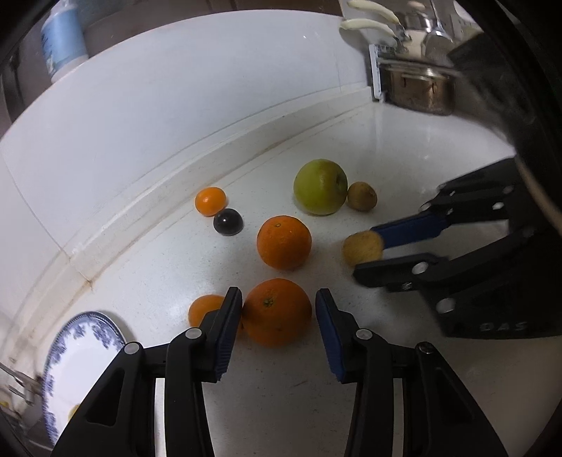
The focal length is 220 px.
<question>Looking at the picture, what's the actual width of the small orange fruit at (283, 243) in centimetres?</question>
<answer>3.9</answer>
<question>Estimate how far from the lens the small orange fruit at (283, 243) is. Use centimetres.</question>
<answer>14.4</answer>
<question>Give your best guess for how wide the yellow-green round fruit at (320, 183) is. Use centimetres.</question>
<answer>4.6</answer>
